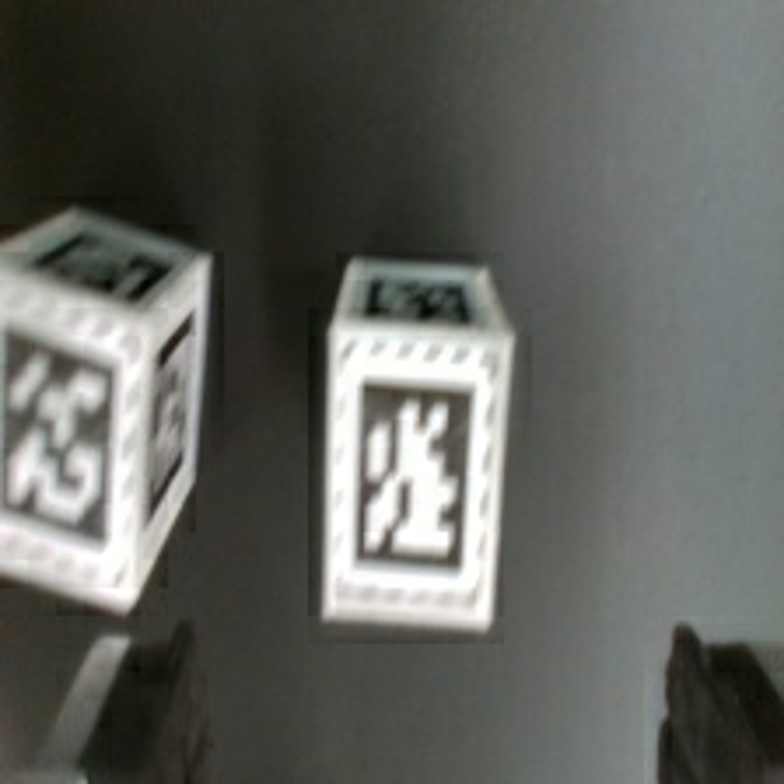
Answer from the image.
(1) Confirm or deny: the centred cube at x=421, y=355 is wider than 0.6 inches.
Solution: Yes
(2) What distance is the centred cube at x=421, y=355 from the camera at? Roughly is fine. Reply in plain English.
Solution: Estimated at 4 inches.
